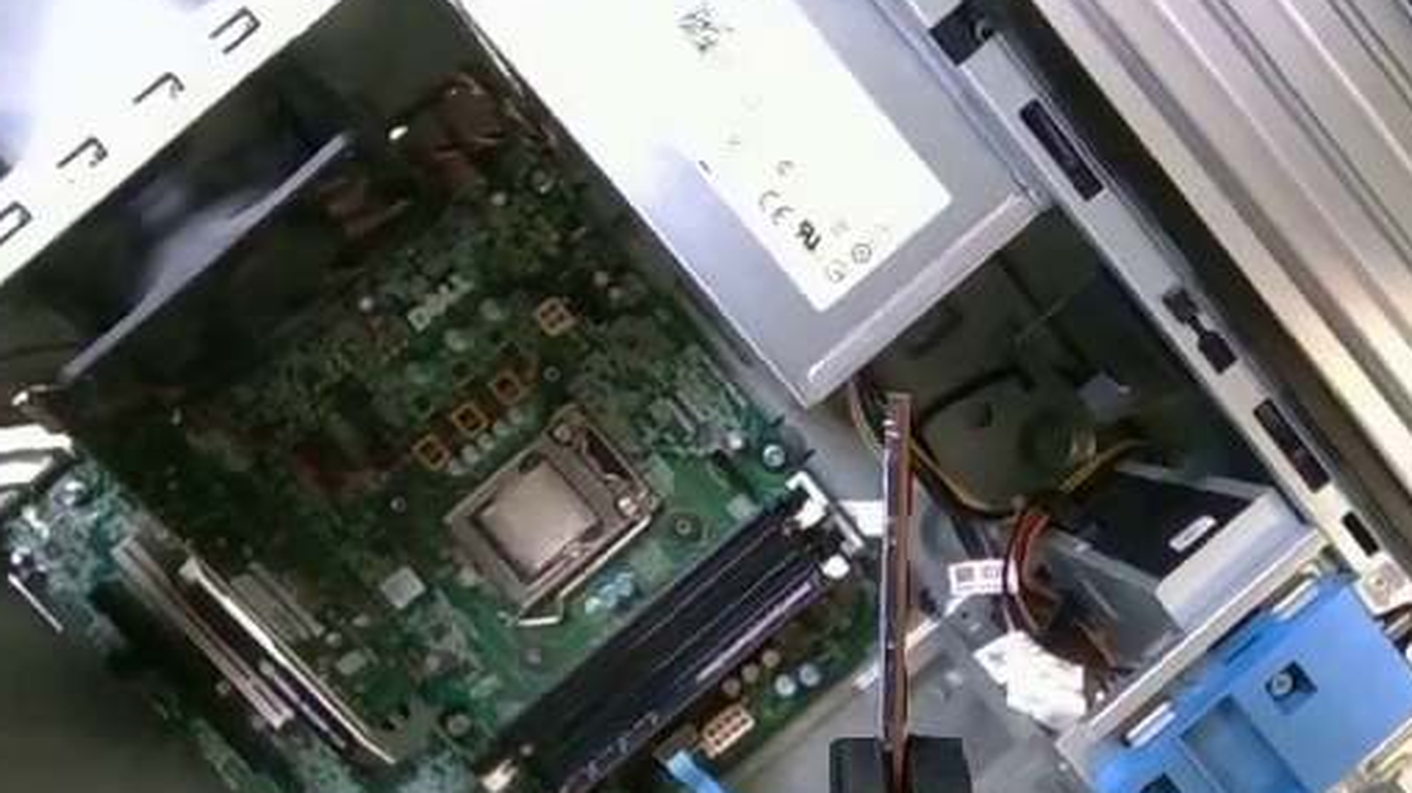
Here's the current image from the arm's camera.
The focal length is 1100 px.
Q: the processor socket how wide
A: 0.067 m
Q: Compare the depth of the blue drive bracket near (1291, 705) and the processor socket; which is closer to the camera?
A: the blue drive bracket
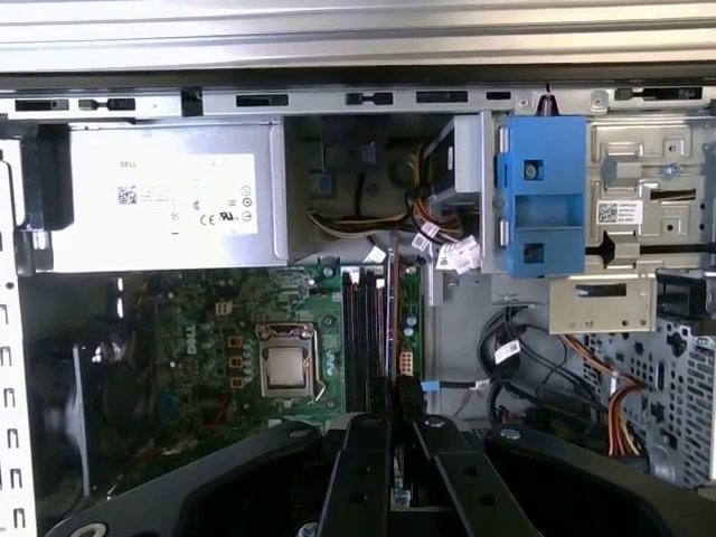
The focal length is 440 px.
Q: the blue drive bracket how wide
A: 0.041 m
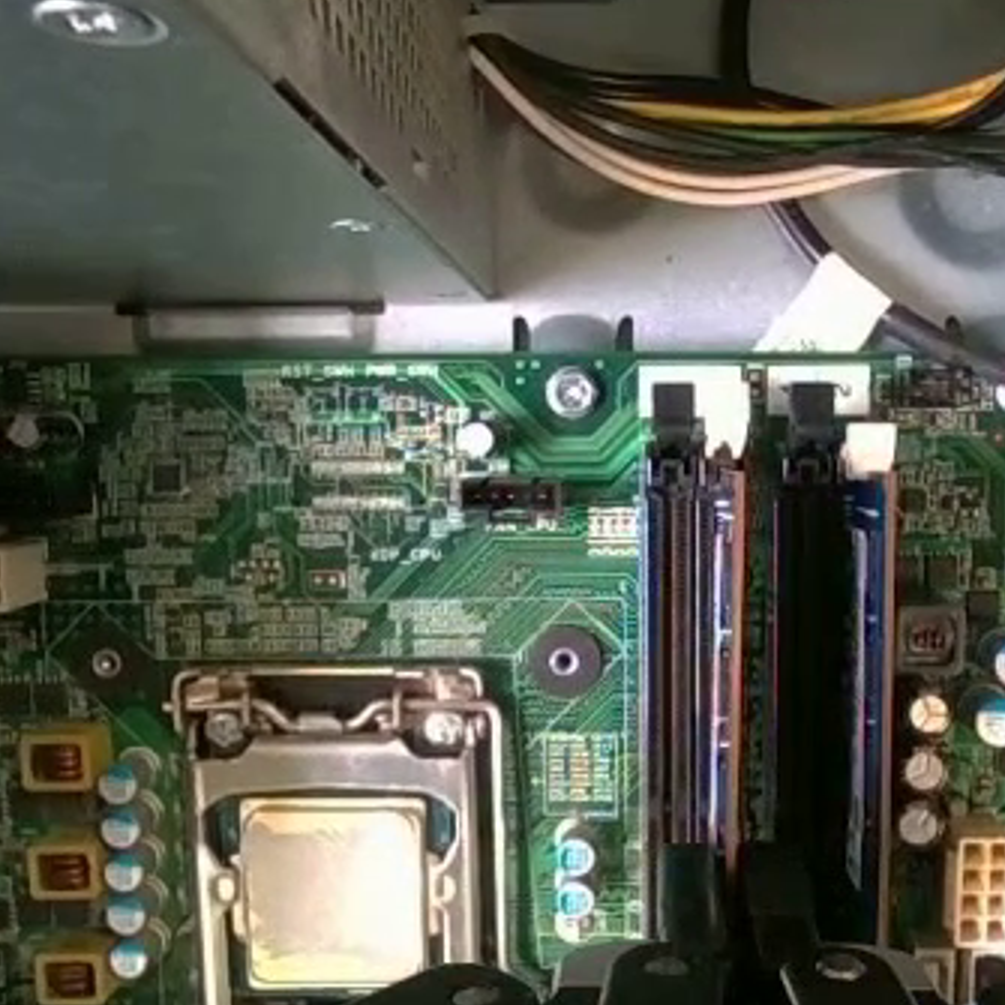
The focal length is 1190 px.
Q: the square silver processor socket near (331, 907) how wide
A: 0.030 m
